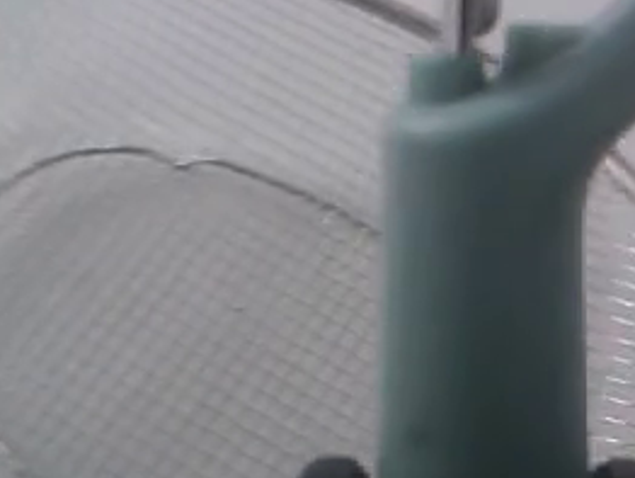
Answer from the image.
Q: How far off is point x=325, y=425 from whoever took this picture, in inches?
A: ~15.1 inches.
Q: Now find how far point x=304, y=129 is from point x=23, y=74. (Unit: inches)
A: ~3.8 inches.
Q: From the camera, how far is point x=23, y=74, in inches?
A: ~16.7 inches.
Q: please estimate depth for point x=304, y=129
(Unit: inches)
A: ~16.5 inches.
Q: What is the depth value of point x=149, y=35, in inches?
A: ~16.3 inches.
